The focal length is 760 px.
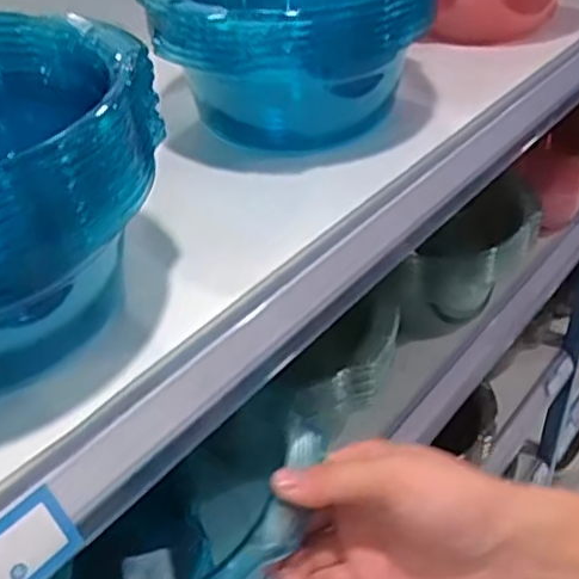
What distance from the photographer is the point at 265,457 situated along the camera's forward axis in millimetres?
660

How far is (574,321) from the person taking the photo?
1142 mm

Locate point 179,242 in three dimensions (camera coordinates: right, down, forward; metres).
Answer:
(-0.072, -0.031, 0.496)

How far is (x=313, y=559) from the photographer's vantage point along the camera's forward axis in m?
0.410

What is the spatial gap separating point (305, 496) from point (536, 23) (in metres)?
0.595

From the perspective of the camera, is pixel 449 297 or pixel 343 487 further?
pixel 449 297

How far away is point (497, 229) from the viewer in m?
0.775

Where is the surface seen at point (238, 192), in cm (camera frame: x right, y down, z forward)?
(-3.6, -6.8, 53.2)

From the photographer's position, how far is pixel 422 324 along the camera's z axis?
80.8 centimetres

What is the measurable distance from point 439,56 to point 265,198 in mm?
314

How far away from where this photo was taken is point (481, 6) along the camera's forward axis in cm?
73.9

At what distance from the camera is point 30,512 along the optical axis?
0.356 metres

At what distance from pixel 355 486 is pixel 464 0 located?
20.89 inches

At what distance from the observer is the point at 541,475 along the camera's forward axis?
1356 millimetres

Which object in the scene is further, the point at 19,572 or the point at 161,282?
the point at 161,282

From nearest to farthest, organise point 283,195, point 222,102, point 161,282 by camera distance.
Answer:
1. point 161,282
2. point 283,195
3. point 222,102

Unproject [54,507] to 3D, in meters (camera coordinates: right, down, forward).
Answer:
(-0.111, 0.103, 0.362)

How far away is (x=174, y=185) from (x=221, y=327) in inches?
6.22

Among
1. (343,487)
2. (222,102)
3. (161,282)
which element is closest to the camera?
(343,487)

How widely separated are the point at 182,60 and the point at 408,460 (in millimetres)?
325

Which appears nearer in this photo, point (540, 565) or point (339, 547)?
point (540, 565)

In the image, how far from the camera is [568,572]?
382 mm

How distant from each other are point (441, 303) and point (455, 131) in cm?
23.7
